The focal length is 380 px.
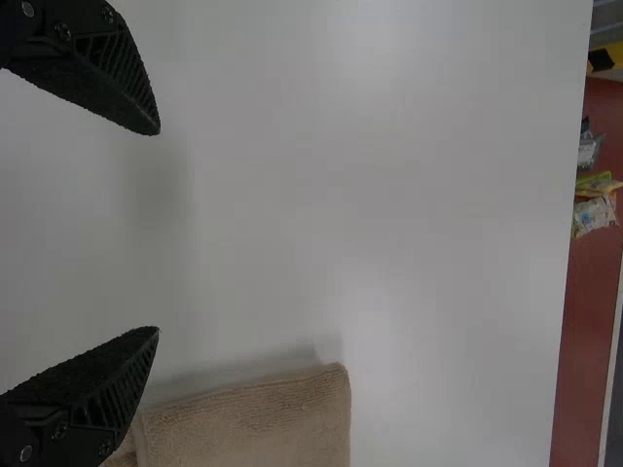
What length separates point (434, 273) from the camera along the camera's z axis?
0.38 m

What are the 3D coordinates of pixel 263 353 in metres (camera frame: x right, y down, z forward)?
(-0.036, 0.095, 0.293)

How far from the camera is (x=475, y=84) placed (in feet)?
1.20

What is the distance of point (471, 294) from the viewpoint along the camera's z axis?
1.343 ft

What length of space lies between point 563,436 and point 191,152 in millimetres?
3053

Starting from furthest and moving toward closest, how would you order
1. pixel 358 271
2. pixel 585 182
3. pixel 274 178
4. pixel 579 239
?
pixel 579 239, pixel 585 182, pixel 358 271, pixel 274 178

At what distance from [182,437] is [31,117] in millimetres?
217

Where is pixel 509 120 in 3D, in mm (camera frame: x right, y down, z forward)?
(209, -116, 400)

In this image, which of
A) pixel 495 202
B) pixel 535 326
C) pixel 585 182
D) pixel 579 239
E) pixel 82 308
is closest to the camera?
pixel 82 308

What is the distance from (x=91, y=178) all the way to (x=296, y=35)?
16.6 cm

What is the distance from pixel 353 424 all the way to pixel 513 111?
0.35m

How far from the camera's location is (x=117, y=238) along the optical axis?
0.23 m

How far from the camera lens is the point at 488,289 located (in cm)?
42.2

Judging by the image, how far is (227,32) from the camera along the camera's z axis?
244 millimetres

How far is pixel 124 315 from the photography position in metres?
0.24

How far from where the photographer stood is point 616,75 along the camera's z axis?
1954mm

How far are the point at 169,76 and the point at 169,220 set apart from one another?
8.8cm

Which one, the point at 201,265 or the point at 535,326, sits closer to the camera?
the point at 201,265

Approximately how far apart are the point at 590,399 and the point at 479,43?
3061 mm

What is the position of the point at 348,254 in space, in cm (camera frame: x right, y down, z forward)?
(3.1, 2.1, 32.0)

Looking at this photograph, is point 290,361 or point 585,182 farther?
point 585,182

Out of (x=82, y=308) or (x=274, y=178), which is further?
(x=274, y=178)

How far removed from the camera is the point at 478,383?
1.440 feet
